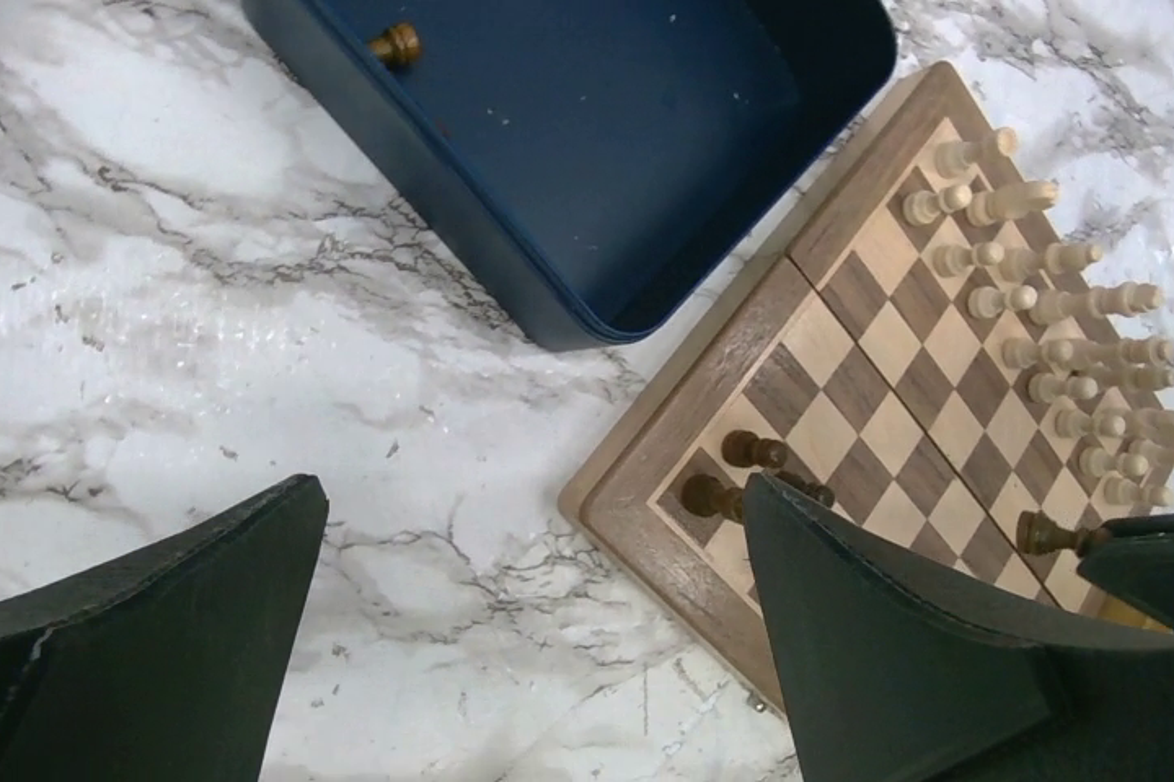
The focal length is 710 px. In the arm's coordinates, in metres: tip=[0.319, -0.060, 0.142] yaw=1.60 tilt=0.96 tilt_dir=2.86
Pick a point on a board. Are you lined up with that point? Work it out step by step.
Board: at (835, 359)
Going straight down, the gripper lands at: (407, 458)
Offset right in the image ≈ 0.183 m
Offset up in the image ≈ 0.041 m
Image right, in the arm's axes = (cos(yaw), sin(yaw)) = (cos(1.60), sin(1.60)) = (-0.029, 1.000)
Image up, in the arm's axes = (-sin(yaw), cos(yaw)) = (-1.000, -0.029)
Move = offset right · image right + offset up · image up = 0.183 · (-0.029, 1.000) + 0.041 · (-1.000, -0.029) = (-0.046, 0.182) m
Target = tip + move = (0.319, -0.060) + (-0.046, 0.182) = (0.273, 0.122) m
Length of the move = √((-0.046)² + 0.182²) = 0.188 m
Lined up (within 0.02 m)? 0.188 ≥ 0.02, so no
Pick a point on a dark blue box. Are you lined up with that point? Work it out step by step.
Dark blue box: at (595, 131)
Going straight down, the gripper lands at: (407, 458)
Offset right in the image ≈ 0.075 m
Offset up in the image ≈ 0.133 m
Image right, in the arm's axes = (cos(yaw), sin(yaw)) = (cos(1.60), sin(1.60)) = (-0.029, 1.000)
Image up, in the arm's axes = (-sin(yaw), cos(yaw)) = (-1.000, -0.029)
Move = offset right · image right + offset up · image up = 0.075 · (-0.029, 1.000) + 0.133 · (-1.000, -0.029) = (-0.135, 0.071) m
Target = tip + move = (0.319, -0.060) + (-0.135, 0.071) = (0.184, 0.011) m
Length of the move = √((-0.135)² + 0.071²) = 0.153 m
Lined up (within 0.02 m)? 0.153 ≥ 0.02, so no
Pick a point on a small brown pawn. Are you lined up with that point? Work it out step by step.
Small brown pawn: at (749, 448)
Going straight down, the gripper lands at: (407, 458)
Offset right in the image ≈ 0.127 m
Offset up in the image ≈ 0.002 m
Image right, in the arm's axes = (cos(yaw), sin(yaw)) = (cos(1.60), sin(1.60)) = (-0.029, 1.000)
Image up, in the arm's axes = (-sin(yaw), cos(yaw)) = (-1.000, -0.029)
Move = offset right · image right + offset up · image up = 0.127 · (-0.029, 1.000) + 0.002 · (-1.000, -0.029) = (-0.006, 0.127) m
Target = tip + move = (0.319, -0.060) + (-0.006, 0.127) = (0.313, 0.067) m
Length of the move = √((-0.006)² + 0.127²) = 0.127 m
Lined up (within 0.02 m)? 0.127 ≥ 0.02, so no
